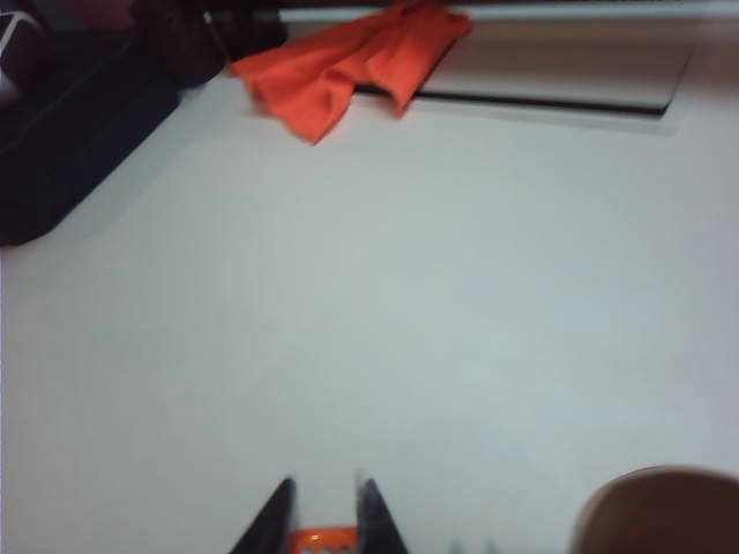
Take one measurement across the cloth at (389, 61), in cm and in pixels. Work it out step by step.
True size ≈ 21.7 cm
Edges: (267, 105), (464, 35)
Size in the image = √((464 - 267)² + (105 - 35)²) = 209 px
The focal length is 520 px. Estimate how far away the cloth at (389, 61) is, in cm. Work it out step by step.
Distance = focal length · true size / size in the image = 520 · 21.7 / 209 = 54.0 cm
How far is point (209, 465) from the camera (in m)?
0.317
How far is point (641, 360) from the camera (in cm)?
28.4
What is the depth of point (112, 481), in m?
0.329
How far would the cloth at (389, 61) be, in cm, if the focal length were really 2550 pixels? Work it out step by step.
Distance = focal length · true size / size in the image = 2550 · 21.7 / 209 = 264.8 cm
